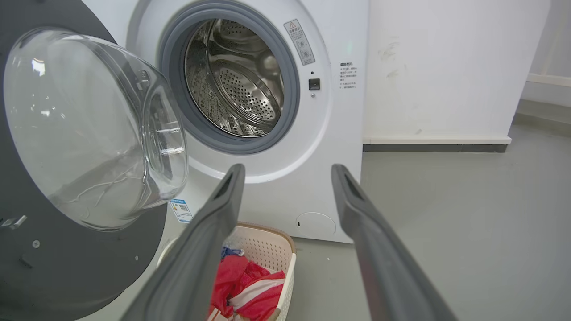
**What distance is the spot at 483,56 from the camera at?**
The depth is 790 millimetres.

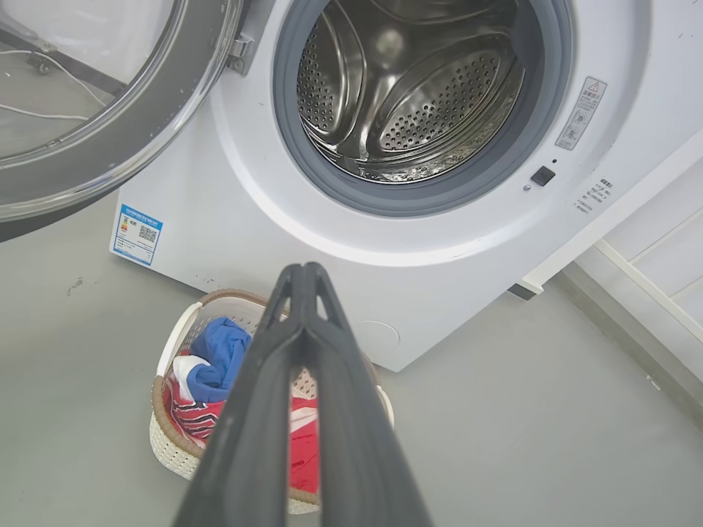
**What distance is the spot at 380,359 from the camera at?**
The depth is 741 millimetres.

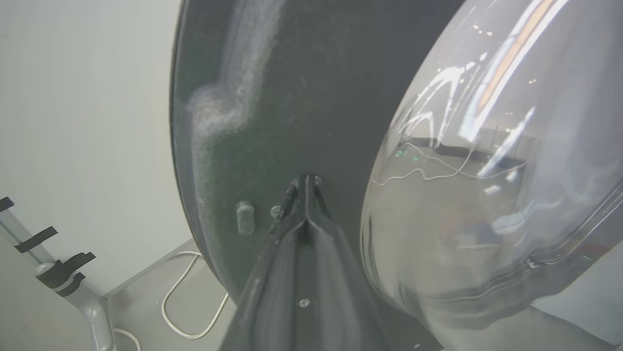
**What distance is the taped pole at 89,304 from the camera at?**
The depth is 568 millimetres.

